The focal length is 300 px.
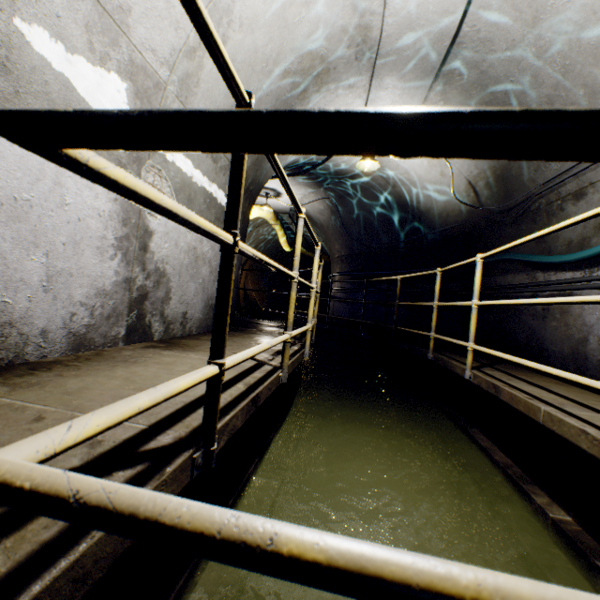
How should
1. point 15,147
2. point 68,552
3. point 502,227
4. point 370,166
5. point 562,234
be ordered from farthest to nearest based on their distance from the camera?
point 370,166 → point 502,227 → point 562,234 → point 15,147 → point 68,552

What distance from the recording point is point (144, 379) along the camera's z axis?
1699 millimetres

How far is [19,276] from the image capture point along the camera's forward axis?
5.57 feet

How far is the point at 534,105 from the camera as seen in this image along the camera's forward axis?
3709mm

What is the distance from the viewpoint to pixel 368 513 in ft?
7.39

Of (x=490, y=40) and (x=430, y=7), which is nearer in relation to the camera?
(x=430, y=7)

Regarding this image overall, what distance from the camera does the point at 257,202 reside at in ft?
33.5

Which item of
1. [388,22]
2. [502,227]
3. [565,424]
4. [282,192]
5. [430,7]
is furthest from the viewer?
[282,192]

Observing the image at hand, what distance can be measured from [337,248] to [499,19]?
7.08m

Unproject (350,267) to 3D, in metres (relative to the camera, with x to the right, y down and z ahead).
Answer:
(1.60, -1.03, 9.59)

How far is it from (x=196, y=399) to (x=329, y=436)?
2.48 m

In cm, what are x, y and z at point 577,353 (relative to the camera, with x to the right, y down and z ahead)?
(328, 64, 354)

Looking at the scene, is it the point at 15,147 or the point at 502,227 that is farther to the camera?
the point at 502,227

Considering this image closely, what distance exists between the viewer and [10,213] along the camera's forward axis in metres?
1.62

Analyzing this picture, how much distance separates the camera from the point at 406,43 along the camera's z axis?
360 cm

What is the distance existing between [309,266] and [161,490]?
66.8 ft

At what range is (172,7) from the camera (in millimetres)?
2293

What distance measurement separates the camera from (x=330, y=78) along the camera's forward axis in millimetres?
4164

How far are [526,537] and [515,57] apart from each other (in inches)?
185

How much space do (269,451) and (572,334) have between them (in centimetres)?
384

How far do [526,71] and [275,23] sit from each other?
9.61 feet

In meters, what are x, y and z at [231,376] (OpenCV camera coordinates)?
(-0.45, 0.50, 1.95)

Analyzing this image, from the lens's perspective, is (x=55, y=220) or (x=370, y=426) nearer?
(x=55, y=220)
